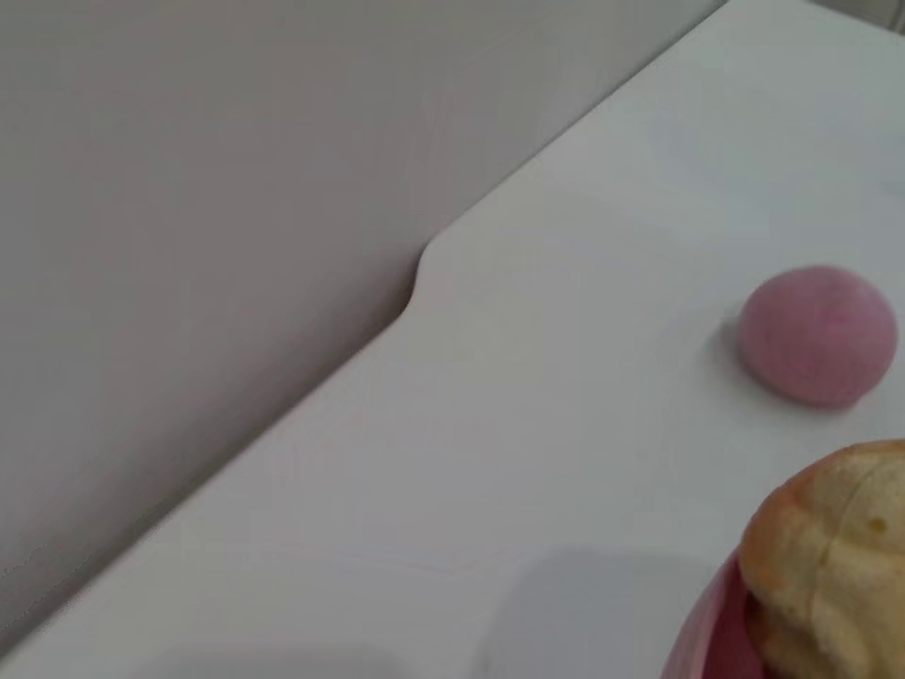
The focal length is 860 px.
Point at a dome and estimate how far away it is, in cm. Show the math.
Position in the image: (819, 334)
Edge pixels: (778, 394), (857, 275)
Size in pixels = √((857 − 778)² + (394 − 275)²) = 143 px
Physical size ≈ 6.2 cm
Distance = focal length × physical size / size in pixels = 860 × 6.2 / 143 = 37.3 cm
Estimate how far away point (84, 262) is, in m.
0.29
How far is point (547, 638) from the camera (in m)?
0.32
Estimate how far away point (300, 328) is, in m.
0.41
